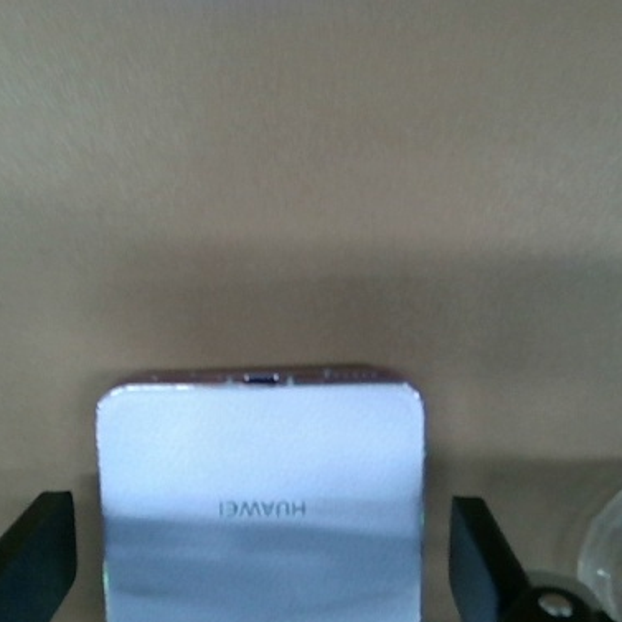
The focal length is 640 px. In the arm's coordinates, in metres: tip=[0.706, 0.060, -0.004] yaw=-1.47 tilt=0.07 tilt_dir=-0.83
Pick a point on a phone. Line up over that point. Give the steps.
Phone: pixel (259, 527)
Going straight down, the gripper lands at: (269, 512)
Offset right in the image ~ -0.001 m
Offset up in the image ~ 0.006 m, ignoring height (the point only appears below the landing spot because of the viewpoint)
Image right, in the arm's axes = (cos(yaw), sin(yaw)) = (cos(-1.47), sin(-1.47)) = (0.101, -0.995)
Image up, in the arm's axes = (-sin(yaw), cos(yaw)) = (0.995, 0.101)
Move = offset right * image right + offset up * image up = -0.001 * (0.101, -0.995) + 0.006 * (0.995, 0.101) = (0.006, 0.002) m
Goal = tip + move = (0.706, 0.060) + (0.006, 0.002) = (0.712, 0.062) m
Distance to move = sqrt(0.006**2 + 0.002**2) = 0.006 m
Lined up before the move (within 0.02 m)? 0.006 < 0.02, so yes
